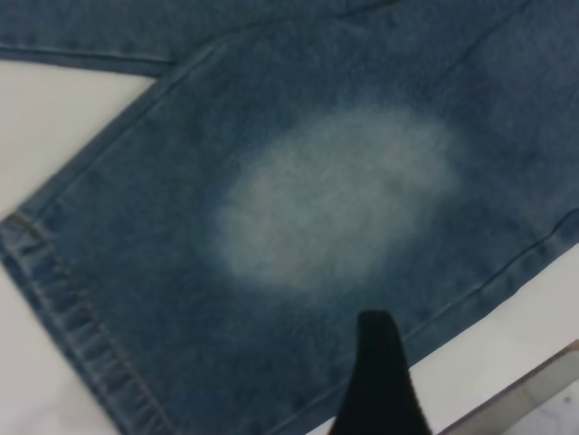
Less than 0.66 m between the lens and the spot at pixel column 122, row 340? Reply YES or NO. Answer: YES
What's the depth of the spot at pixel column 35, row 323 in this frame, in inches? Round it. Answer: Looks like 11 in.
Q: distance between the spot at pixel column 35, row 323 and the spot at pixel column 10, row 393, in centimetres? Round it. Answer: Around 3 cm, point to point.
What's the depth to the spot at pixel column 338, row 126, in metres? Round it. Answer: It's 0.31 m away.
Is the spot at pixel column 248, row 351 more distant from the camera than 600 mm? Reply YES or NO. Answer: NO
